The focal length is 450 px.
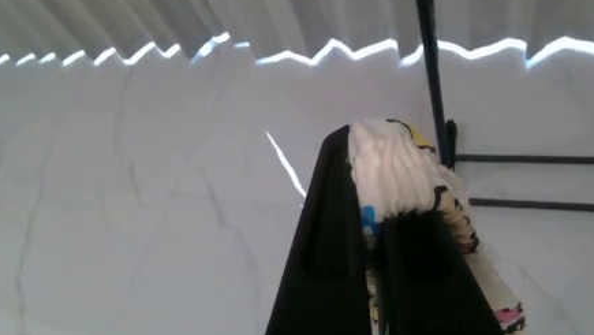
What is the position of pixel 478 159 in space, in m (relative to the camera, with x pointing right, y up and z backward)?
(0.526, 0.024, -1.259)

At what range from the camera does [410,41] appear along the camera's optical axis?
1.494 meters

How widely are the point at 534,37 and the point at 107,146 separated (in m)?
1.557

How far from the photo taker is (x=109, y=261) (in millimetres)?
1454

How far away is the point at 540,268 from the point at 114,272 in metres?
1.221

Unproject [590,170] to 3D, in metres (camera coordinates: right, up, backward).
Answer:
(0.788, -0.008, -1.147)

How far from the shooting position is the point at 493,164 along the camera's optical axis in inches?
48.84

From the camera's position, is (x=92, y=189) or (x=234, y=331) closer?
(x=234, y=331)

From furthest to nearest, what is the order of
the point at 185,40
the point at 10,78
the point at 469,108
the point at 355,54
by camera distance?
the point at 10,78 > the point at 185,40 > the point at 355,54 > the point at 469,108

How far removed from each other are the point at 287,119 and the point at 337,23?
383mm

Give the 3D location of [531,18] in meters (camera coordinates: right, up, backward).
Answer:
(0.709, 0.449, -1.285)

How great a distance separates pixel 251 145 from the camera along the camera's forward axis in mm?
1541

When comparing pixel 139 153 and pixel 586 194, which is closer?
pixel 586 194

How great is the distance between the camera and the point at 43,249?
1.556 meters

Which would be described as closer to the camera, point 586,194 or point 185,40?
point 586,194

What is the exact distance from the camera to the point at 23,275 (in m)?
1.520

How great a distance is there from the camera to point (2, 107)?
2073 millimetres

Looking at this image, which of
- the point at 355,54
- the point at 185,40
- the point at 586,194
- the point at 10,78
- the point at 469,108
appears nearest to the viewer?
the point at 586,194

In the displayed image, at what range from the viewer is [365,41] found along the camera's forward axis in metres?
1.564

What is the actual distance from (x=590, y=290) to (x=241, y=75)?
132.0cm

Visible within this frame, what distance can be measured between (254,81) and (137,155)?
20.18 inches

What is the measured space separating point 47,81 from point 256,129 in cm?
114.6

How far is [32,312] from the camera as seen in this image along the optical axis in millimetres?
1427
